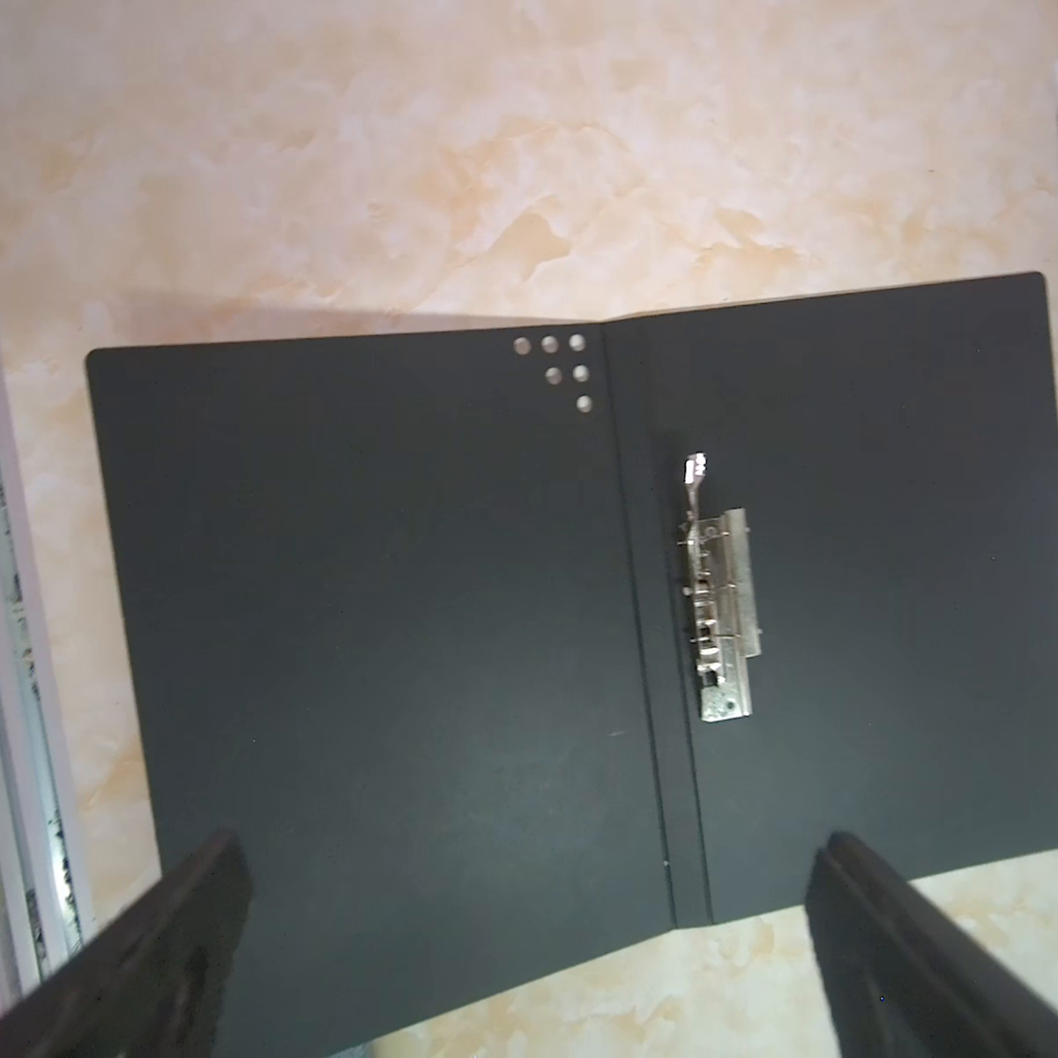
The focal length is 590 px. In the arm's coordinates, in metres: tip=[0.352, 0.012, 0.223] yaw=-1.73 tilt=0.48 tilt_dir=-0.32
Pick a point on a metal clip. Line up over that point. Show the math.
Metal clip: pixel (717, 538)
Where the gripper would land: (487, 638)
Error right in the picture ≈ 0.118 m
Error up in the picture ≈ 0.047 m
Picture right, in the arm's axes = (cos(yaw), sin(yaw)) = (cos(-1.73), sin(-1.73)) = (-0.159, -0.987)
Picture up, in the arm's axes = (-sin(yaw), cos(yaw)) = (0.987, -0.159)
Move = error right × picture right + error up × picture up = 0.118 × (-0.159, -0.987) + 0.047 × (0.987, -0.159) = (0.028, -0.124) m
New position = tip + move = (0.352, 0.012) + (0.028, -0.124) = (0.380, -0.112) m
Length of the move = √(0.028² + (-0.124)²) = 0.127 m
Lined up already (within 0.02 m)? 0.127 ≥ 0.02, so no
